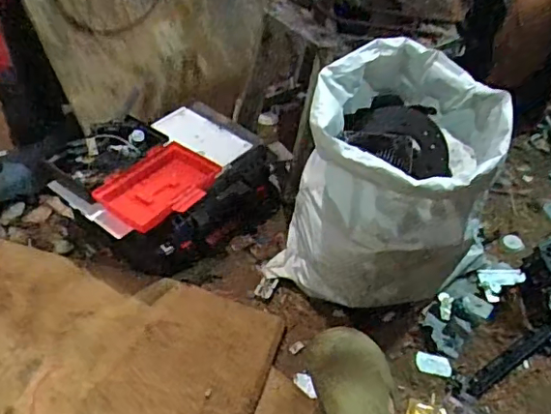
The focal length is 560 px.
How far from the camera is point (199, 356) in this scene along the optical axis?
0.88 metres

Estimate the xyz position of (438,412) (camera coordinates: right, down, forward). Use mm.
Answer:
(256, 323, 874)

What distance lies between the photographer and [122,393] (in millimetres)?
845

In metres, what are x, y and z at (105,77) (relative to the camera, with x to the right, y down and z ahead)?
(-0.359, -0.273, 1.179)

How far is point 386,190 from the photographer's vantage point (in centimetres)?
79.2

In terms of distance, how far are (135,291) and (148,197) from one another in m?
0.17

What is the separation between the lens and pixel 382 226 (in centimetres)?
83.6

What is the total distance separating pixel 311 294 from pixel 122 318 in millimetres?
341

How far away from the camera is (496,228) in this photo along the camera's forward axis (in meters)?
1.24

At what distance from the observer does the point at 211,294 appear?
1000mm

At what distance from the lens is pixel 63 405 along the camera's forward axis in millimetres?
836

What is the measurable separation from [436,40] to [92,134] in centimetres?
68.3

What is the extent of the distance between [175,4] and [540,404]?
107.5 centimetres

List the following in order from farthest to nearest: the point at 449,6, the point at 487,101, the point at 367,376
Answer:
the point at 449,6 > the point at 487,101 > the point at 367,376

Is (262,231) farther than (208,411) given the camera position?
Yes

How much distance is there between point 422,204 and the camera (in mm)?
812

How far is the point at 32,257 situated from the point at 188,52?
1.886 ft

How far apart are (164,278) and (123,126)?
0.30 m

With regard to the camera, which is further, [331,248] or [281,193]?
[281,193]

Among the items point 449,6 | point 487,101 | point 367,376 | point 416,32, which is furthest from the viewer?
point 449,6

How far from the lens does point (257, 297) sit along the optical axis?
3.393ft

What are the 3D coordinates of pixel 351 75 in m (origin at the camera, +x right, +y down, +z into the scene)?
(0.119, -0.206, 0.876)

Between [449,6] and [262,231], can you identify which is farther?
[449,6]
